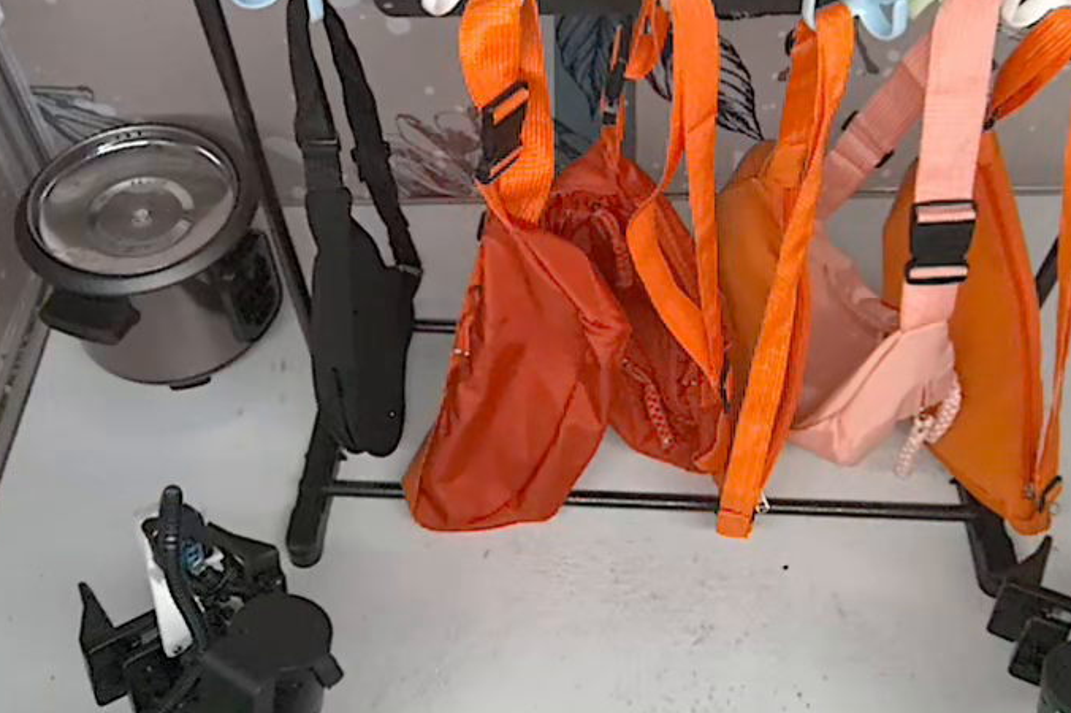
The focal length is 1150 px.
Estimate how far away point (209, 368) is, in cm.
107.4
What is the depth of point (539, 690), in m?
0.902
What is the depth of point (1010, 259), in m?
0.881
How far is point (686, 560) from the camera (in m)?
0.967
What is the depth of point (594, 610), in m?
0.941
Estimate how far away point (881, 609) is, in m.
0.943
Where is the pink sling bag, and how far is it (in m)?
(883, 388), 0.859 m
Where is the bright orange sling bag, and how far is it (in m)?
(1003, 419), 0.899 m
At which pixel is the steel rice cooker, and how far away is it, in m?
(156, 219), 1.022 m
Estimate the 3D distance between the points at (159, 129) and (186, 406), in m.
0.257
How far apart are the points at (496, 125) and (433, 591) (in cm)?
40.7
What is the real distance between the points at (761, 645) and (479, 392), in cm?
30.5
